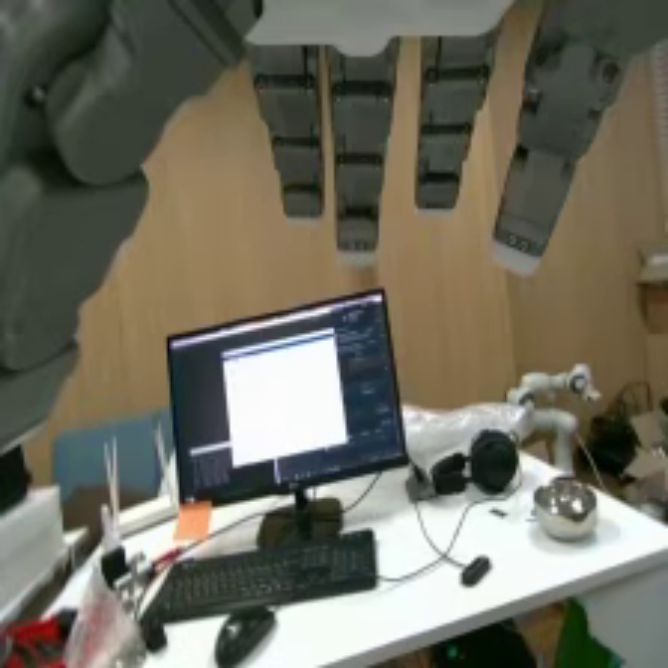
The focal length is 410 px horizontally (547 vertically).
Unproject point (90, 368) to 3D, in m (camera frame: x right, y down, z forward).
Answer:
(-1.519, 0.165, 2.492)

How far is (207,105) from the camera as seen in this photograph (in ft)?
8.581

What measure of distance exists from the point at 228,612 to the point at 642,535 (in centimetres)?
75.6

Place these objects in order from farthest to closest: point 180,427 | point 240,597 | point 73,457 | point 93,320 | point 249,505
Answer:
point 93,320
point 73,457
point 249,505
point 180,427
point 240,597

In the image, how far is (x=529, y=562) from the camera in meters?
0.723

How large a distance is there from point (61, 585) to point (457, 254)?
2.374 m

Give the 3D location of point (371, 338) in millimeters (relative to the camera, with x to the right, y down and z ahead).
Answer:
(81, 11, 1006)

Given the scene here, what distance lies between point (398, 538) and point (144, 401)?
2.132 metres

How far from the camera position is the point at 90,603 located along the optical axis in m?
0.621

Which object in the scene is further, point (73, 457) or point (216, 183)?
point (216, 183)

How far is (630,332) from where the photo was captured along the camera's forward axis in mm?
3025

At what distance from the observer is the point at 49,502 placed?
3.583 feet

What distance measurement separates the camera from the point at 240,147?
2.650m

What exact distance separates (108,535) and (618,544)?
1.154 m

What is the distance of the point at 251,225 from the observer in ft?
8.737

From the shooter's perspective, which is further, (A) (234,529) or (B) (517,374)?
(B) (517,374)

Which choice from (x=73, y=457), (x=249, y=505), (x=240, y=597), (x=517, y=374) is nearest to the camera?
(x=240, y=597)

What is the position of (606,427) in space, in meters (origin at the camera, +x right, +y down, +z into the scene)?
(1.853, 0.496, 2.798)

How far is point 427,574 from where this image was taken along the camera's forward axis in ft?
2.447

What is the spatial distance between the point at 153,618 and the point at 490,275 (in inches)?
96.84

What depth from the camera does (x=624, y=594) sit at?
0.698 meters

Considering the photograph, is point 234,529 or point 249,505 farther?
point 249,505

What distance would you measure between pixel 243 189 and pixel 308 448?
1982 millimetres
